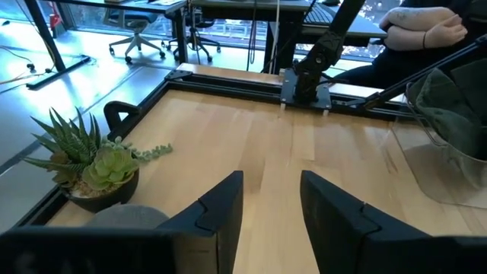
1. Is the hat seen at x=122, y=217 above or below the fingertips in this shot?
In the shot, the hat seen at x=122, y=217 is below the fingertips.
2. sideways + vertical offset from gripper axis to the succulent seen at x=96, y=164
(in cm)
You'd move 21.3 centimeters left and 9.0 centimeters down.
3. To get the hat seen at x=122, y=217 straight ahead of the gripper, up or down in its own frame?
It's down.
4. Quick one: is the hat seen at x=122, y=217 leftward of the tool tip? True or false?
True.
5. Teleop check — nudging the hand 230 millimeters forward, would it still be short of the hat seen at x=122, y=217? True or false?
False.
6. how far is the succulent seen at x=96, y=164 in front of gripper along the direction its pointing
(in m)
Around 0.202 meters forward.
